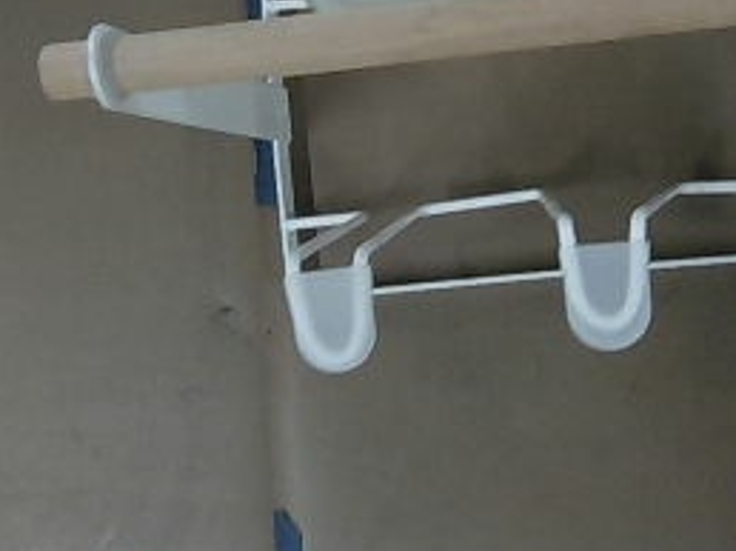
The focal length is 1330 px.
Of the spot at 375,501 and the spot at 335,309, nearest the camera position is the spot at 335,309.
The spot at 243,95 lies at roughly 40 cm from the camera.
The picture puts the spot at 12,155 at a depth of 50 cm.
The estimated distance from the spot at 375,501 to the spot at 728,549 is 12 cm.
